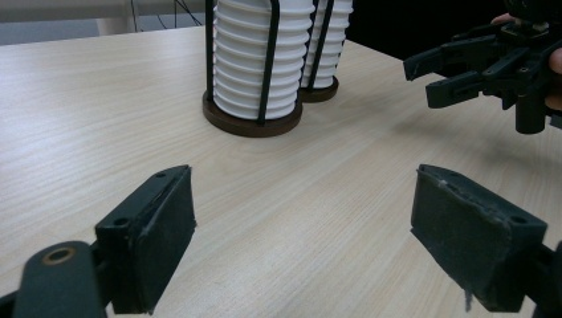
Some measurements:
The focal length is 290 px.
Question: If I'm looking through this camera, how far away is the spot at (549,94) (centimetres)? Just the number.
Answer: 27.1

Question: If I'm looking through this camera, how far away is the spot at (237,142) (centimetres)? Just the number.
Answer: 26.7

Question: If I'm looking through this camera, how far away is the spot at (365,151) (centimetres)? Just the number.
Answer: 28.6

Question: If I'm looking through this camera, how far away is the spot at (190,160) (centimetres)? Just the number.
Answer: 23.7

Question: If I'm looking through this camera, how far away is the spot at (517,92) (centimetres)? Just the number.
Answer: 25.2

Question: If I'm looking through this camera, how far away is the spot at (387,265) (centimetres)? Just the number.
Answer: 18.7

